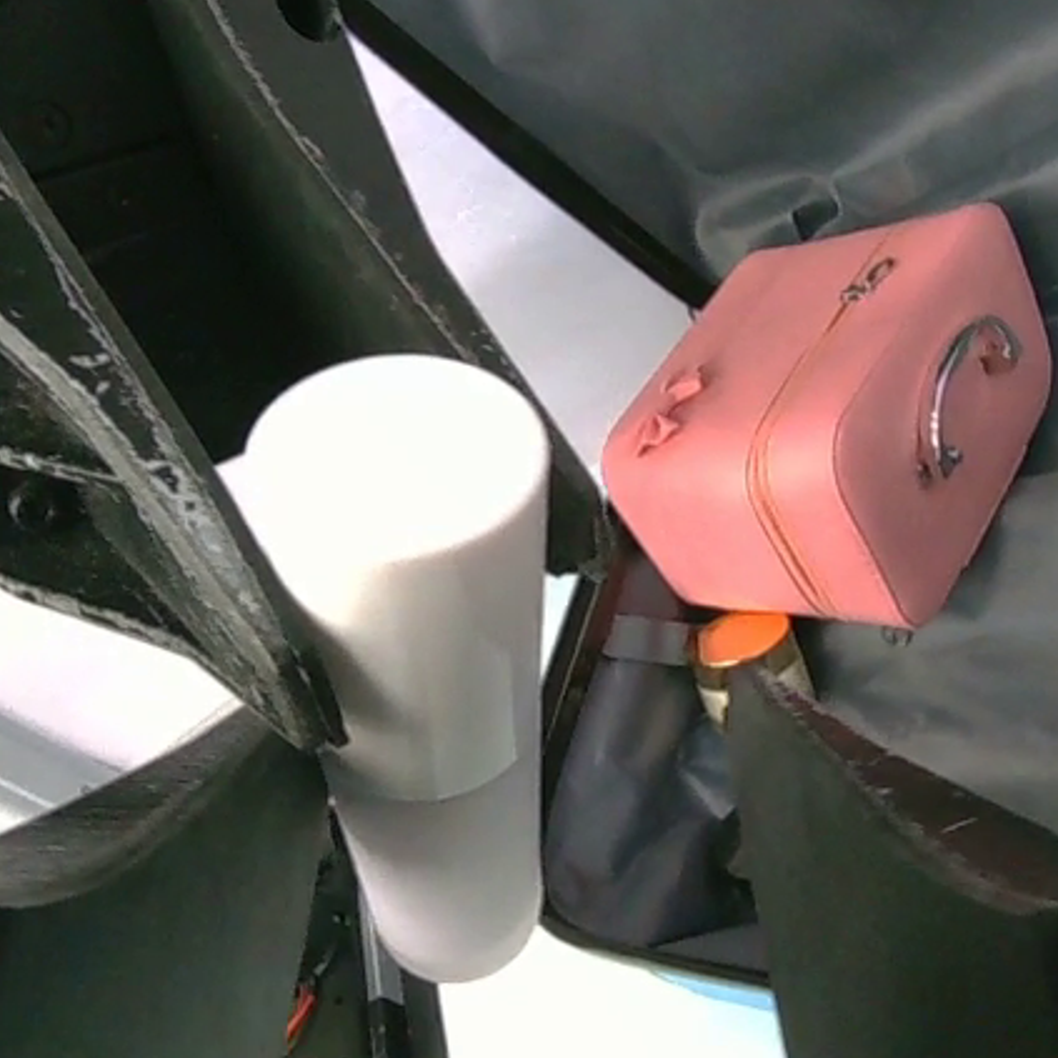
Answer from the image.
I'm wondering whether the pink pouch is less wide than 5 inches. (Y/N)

N

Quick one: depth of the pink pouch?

About 15.5 inches

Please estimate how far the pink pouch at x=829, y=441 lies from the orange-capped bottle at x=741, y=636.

About 5.4 inches

